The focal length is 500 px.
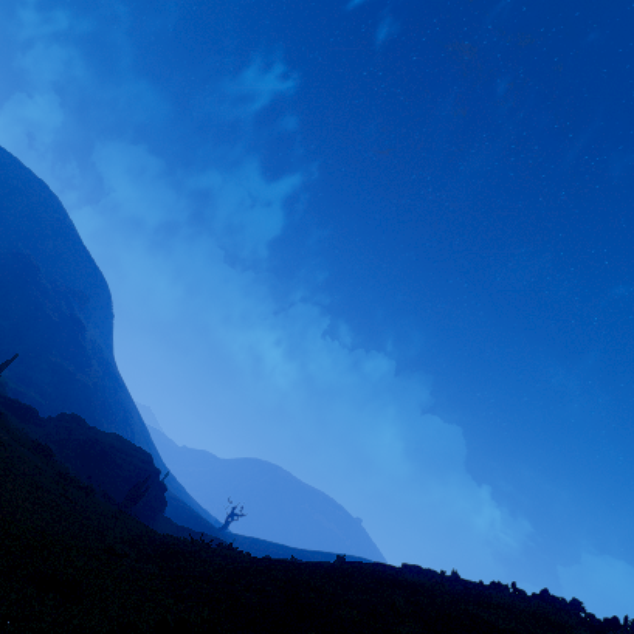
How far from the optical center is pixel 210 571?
10241 millimetres

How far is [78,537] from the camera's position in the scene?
36.1ft

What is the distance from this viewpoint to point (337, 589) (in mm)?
8754

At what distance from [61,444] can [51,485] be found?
33.4 meters

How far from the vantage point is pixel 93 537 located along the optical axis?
12.7m

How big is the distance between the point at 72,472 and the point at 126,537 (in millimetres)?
21076

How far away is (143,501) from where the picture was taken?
48.9 m

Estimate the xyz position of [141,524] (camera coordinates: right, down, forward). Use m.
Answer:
(-6.70, 7.79, 19.06)

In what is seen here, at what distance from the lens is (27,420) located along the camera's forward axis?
45198 millimetres

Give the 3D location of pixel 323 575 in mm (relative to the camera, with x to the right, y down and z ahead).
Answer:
(66, 4750, 9703)

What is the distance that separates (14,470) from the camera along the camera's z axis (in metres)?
13.7

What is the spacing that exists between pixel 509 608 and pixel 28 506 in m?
9.61

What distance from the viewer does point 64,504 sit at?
1459 centimetres

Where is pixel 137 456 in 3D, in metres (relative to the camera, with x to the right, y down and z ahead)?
(-18.02, 13.69, 49.38)

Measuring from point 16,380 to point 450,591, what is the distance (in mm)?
77880

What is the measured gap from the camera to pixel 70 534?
34.8ft

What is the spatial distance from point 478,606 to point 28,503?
937 cm
